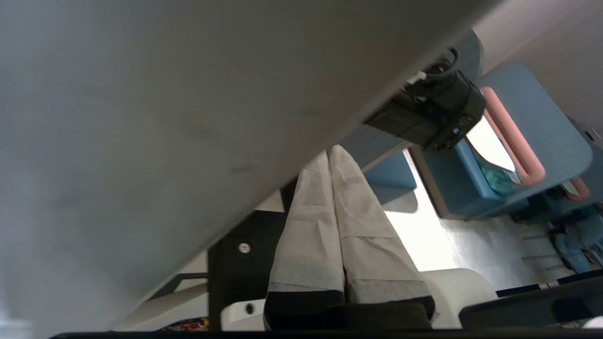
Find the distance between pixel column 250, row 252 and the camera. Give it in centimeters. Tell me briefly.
Around 38.1 centimetres.
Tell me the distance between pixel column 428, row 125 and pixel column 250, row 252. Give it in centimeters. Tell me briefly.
roughly 29.4 centimetres
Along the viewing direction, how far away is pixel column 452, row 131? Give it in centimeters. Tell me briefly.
Depth: 43.9 centimetres.
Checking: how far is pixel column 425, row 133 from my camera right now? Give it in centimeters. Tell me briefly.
Its depth is about 43.7 centimetres.
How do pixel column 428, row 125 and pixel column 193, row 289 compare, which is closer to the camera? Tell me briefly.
That's pixel column 428, row 125.
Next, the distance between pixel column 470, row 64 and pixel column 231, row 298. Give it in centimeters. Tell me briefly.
The distance is about 81.7 centimetres.
